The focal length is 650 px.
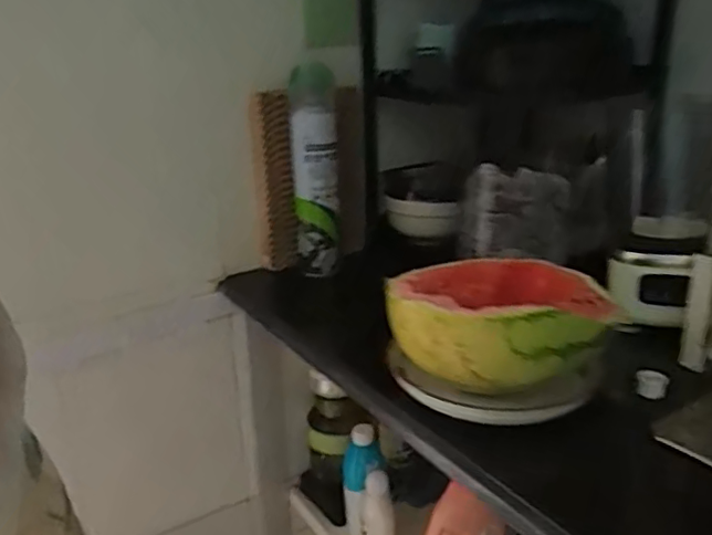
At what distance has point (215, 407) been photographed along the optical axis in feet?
3.522

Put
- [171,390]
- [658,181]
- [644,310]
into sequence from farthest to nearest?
[171,390] → [658,181] → [644,310]

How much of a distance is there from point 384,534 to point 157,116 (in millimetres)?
822

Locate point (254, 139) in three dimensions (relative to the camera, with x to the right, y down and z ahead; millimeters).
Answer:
(-157, -198, 1001)

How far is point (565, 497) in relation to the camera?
1.872 feet

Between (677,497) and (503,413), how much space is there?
5.99 inches

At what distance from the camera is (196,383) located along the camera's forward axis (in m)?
1.058

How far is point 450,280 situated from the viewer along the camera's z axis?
661mm

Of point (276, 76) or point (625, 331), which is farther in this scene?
point (276, 76)

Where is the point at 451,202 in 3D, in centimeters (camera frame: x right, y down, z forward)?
(14.2, -9.6, 96.3)

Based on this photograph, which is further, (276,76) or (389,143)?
(389,143)

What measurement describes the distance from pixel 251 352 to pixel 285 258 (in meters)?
0.183

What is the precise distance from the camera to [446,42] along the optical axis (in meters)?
1.084

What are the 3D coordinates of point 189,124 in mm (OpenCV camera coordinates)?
(-292, -251, 1134)

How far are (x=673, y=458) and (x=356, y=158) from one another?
688 millimetres

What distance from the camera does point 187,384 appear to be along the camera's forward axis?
3.464 feet

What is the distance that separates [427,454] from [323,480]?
1.897 ft

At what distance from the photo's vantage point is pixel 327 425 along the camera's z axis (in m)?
1.053

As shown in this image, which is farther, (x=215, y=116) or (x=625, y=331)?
(x=215, y=116)

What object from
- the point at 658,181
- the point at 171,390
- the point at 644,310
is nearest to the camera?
the point at 644,310

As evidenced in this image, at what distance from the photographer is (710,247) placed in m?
0.660

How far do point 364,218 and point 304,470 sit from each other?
0.468 m

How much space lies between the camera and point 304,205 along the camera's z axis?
0.944 metres
